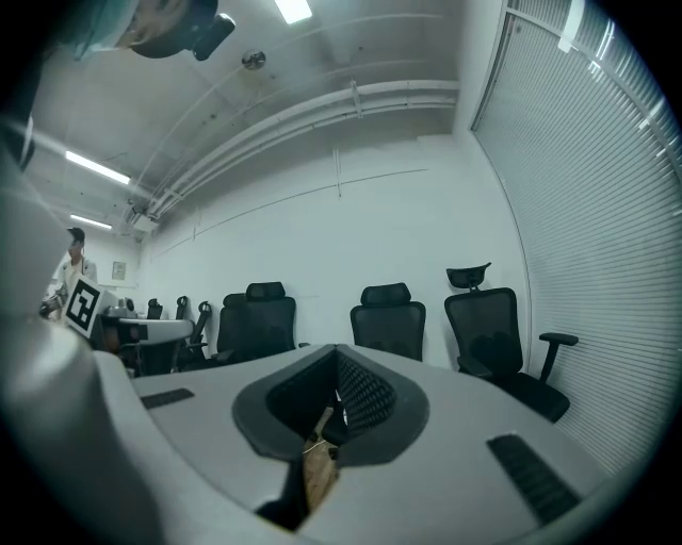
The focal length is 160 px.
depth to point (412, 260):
121.4 centimeters
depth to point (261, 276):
155.6 centimeters
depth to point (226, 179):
201.1 centimeters
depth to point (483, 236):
106.9 centimeters
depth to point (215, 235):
186.2 centimeters
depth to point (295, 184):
160.7 centimeters
